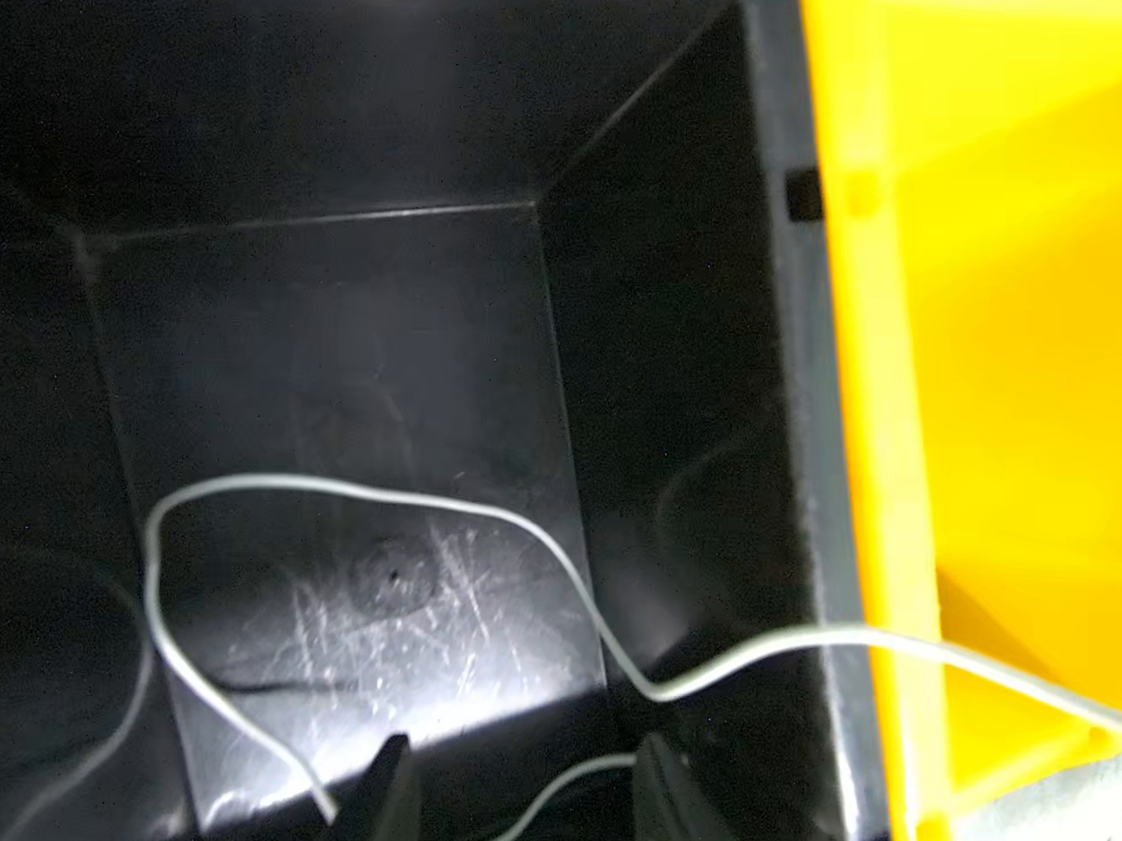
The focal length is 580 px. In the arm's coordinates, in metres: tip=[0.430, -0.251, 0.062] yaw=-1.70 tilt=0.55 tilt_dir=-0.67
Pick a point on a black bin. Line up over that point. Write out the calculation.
Black bin: at (349, 191)
Going straight down, the gripper lands at: (457, 653)
Offset right in the image: about -0.025 m
Offset up in the image: about 0.097 m
Image right, in the arm's axes = (cos(yaw), sin(yaw)) = (cos(-1.70), sin(-1.70)) = (-0.129, -0.992)
Image up, in the arm's axes = (-sin(yaw), cos(yaw)) = (0.992, -0.129)
Move = offset right * image right + offset up * image up = -0.025 * (-0.129, -0.992) + 0.097 * (0.992, -0.129) = (0.099, 0.012) m
Target = tip + move = (0.430, -0.251) + (0.099, 0.012) = (0.529, -0.239) m
Length of the move = sqrt(0.099^2 + 0.012^2) = 0.100 m
Lined up to begin with (within 0.02 m)? 0.100 >= 0.02, so no
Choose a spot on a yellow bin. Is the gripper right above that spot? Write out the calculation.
Yellow bin: at (1050, 98)
Going straight down, the gripper lands at: (457, 653)
Offset right in the image: about 0.127 m
Offset up in the image: about 0.120 m
Image right, in the arm's axes = (cos(yaw), sin(yaw)) = (cos(-1.70), sin(-1.70)) = (-0.129, -0.992)
Image up, in the arm's axes = (-sin(yaw), cos(yaw)) = (0.992, -0.129)
Move = offset right * image right + offset up * image up = 0.127 * (-0.129, -0.992) + 0.120 * (0.992, -0.129) = (0.103, -0.141) m
Target = tip + move = (0.430, -0.251) + (0.103, -0.141) = (0.533, -0.392) m
Length of the move = sqrt(0.103^2 + (-0.141)^2) = 0.175 m
Lined up (within 0.02 m)? 0.175 >= 0.02, so no
